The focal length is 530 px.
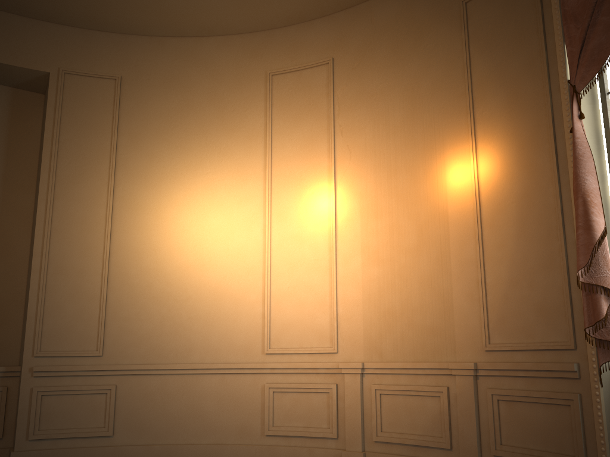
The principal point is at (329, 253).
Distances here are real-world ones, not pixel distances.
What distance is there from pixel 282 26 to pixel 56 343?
12.4ft

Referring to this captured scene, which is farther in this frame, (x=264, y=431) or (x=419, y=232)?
(x=264, y=431)

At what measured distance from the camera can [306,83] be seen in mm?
5209

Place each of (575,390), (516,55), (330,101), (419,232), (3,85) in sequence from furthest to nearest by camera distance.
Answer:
(3,85), (330,101), (419,232), (516,55), (575,390)

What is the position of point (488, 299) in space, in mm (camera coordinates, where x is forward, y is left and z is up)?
(3820, -1152, -334)

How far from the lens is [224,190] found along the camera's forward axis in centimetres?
522

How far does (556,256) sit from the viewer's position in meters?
3.41

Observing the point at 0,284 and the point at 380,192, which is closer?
the point at 380,192

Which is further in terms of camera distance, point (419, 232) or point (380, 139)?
point (380, 139)

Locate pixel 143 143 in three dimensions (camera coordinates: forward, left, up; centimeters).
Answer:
(531, 187, 110)

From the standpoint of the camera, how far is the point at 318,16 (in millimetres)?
5253

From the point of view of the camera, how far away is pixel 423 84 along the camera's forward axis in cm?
450

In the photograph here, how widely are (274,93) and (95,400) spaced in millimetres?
3371

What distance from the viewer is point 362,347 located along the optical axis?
4.49m

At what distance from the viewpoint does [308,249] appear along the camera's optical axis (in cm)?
489

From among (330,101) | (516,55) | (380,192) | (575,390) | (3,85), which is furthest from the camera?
(3,85)

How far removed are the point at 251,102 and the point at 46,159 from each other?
2042mm

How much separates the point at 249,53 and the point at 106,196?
2047 millimetres

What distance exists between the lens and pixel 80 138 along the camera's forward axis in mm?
5193

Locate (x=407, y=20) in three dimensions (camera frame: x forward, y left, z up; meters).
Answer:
(4.71, -0.70, 2.08)

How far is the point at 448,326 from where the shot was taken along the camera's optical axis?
4.04 metres

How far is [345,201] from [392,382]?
165cm

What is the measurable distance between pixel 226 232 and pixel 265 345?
3.81ft
